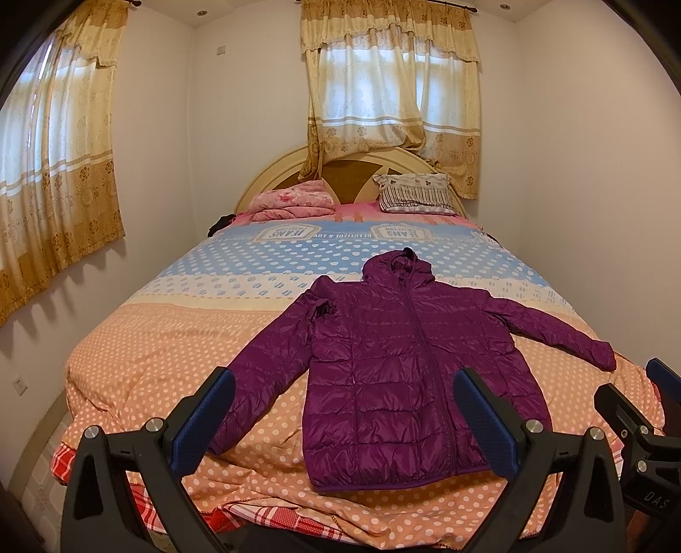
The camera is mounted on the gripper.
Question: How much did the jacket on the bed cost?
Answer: The photo doesn't show a price, so I can't tell how much the jacket cost.

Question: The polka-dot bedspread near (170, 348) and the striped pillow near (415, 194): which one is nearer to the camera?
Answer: polka-dot bedspread

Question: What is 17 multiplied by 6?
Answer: 17 multiplied by 6 is 102.

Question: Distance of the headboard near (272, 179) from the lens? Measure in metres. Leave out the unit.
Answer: 1.95

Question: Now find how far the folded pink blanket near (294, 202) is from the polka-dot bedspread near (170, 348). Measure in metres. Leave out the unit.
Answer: 1.29

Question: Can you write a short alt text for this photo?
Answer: A hooded puffer jacket lies spread out on a large bed in a bedroom with curtained windows, with gripper jaws in the foreground.

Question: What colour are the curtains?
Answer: The curtains are mostly golden yellow, with paler sections.

